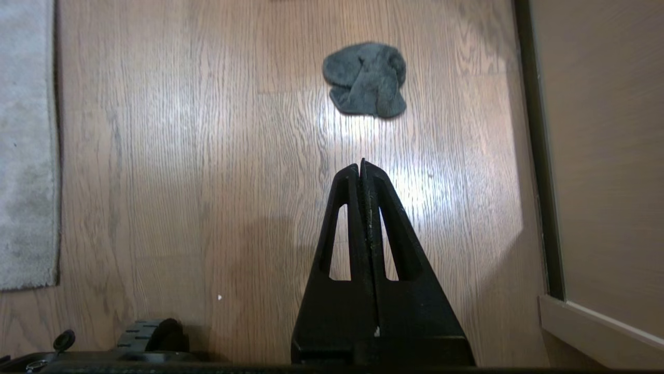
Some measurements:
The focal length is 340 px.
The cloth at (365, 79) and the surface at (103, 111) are 510 mm apart.
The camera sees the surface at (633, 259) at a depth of 408 mm.
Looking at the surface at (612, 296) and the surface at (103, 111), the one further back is the surface at (103, 111).
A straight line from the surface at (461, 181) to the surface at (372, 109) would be 212 mm long.
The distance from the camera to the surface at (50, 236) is 621 mm.
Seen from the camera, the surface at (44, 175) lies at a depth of 627 mm.
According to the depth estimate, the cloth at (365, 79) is 573 mm from the camera.
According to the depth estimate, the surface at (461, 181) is 619 mm from the camera.
